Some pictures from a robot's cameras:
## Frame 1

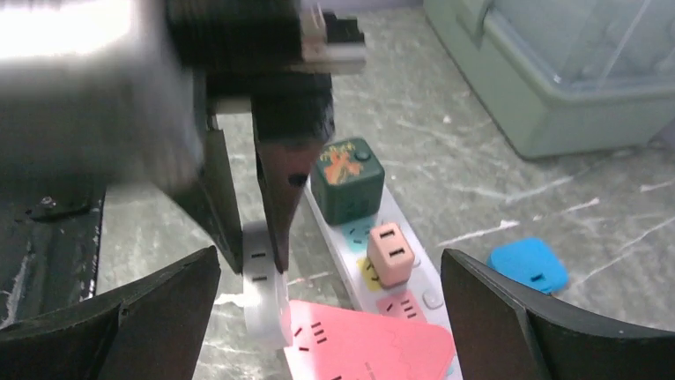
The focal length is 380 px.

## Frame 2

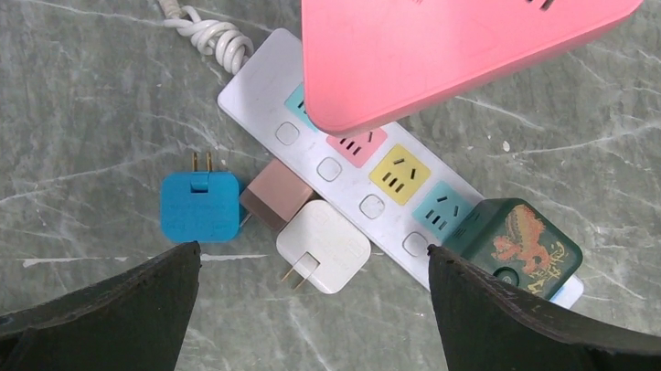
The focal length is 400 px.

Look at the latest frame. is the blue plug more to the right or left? Left
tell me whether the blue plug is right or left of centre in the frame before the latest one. Right
